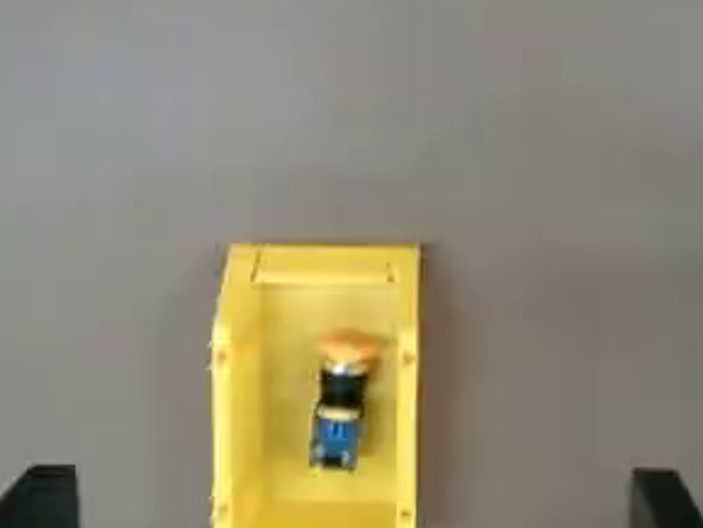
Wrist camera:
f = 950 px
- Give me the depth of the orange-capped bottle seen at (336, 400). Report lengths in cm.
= 57.7
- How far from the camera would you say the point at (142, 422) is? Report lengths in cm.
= 62.6
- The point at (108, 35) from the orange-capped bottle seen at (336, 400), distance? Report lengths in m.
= 0.265
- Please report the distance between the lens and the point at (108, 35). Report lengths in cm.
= 58.6
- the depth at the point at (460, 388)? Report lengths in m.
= 0.605
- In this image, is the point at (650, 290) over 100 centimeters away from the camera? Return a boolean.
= false
